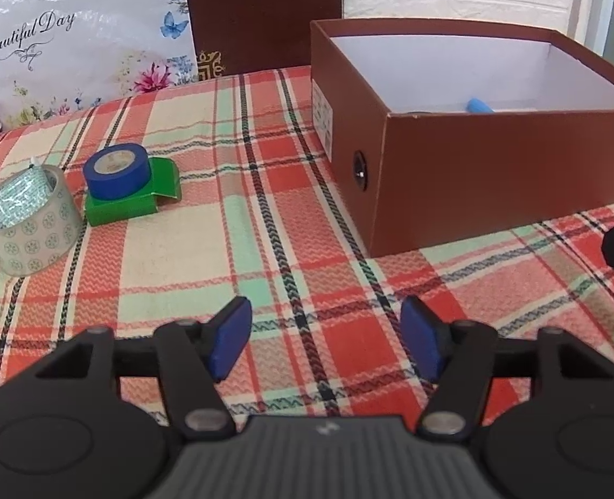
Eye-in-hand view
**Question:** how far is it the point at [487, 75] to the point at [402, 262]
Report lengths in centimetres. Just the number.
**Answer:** 25.6

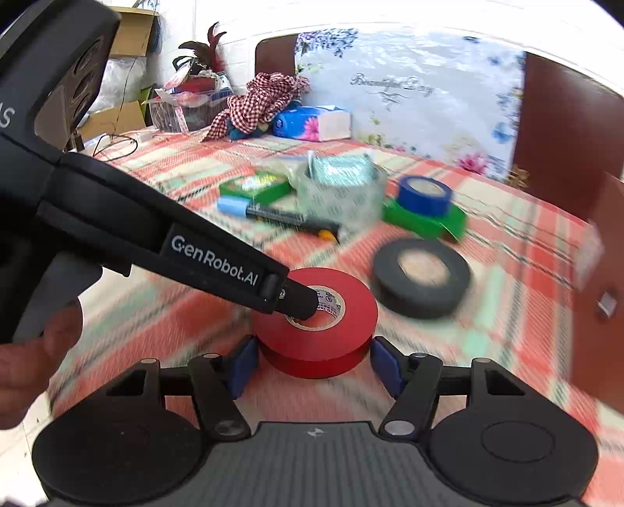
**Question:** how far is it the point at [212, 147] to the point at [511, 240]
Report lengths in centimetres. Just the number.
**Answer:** 52.5

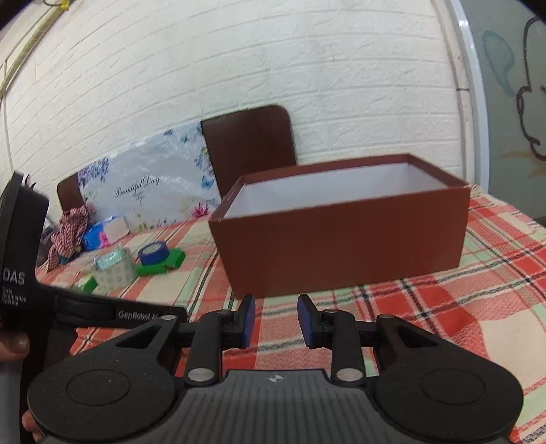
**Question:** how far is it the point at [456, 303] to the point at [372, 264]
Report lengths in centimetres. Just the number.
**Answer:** 10.1

